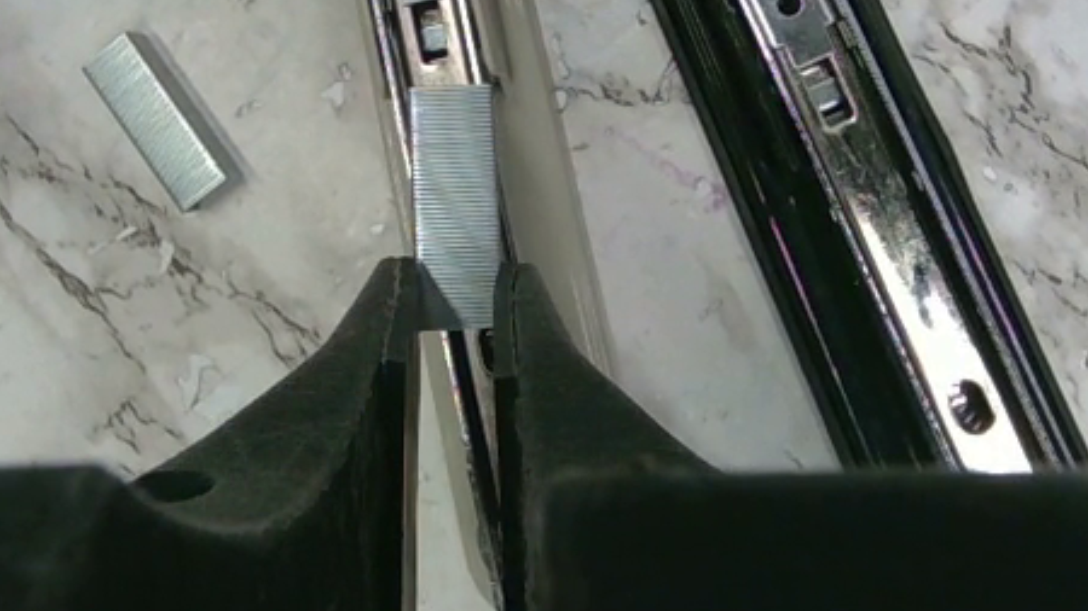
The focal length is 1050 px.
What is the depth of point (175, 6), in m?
0.215
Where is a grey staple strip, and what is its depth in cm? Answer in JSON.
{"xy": [446, 109], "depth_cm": 15.5}
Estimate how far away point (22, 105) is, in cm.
22.1
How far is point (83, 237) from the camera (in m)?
0.219
